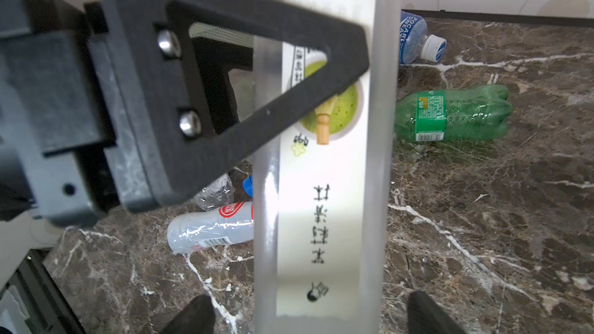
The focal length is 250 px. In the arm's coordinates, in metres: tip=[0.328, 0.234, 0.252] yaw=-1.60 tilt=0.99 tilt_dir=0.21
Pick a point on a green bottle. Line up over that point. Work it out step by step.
Green bottle: pixel (435, 115)
Where the gripper would land: (316, 305)
Error right in the picture ≈ 0.099 m
Error up in the picture ≈ 0.185 m
Picture right, in the arm's axes = (cos(yaw), sin(yaw)) = (cos(-1.60), sin(-1.60)) = (-0.029, -1.000)
Picture up, in the arm's axes = (-sin(yaw), cos(yaw)) = (1.000, -0.029)
Move = error right · picture right + error up · picture up = 0.099 · (-0.029, -1.000) + 0.185 · (1.000, -0.029) = (0.182, -0.104) m
Target = tip + move = (0.328, 0.234) + (0.182, -0.104) = (0.510, 0.130) m
Length of the move = √(0.182² + (-0.104)²) = 0.210 m
Lined up before the move (within 0.02 m)? 0.210 ≥ 0.02, so no
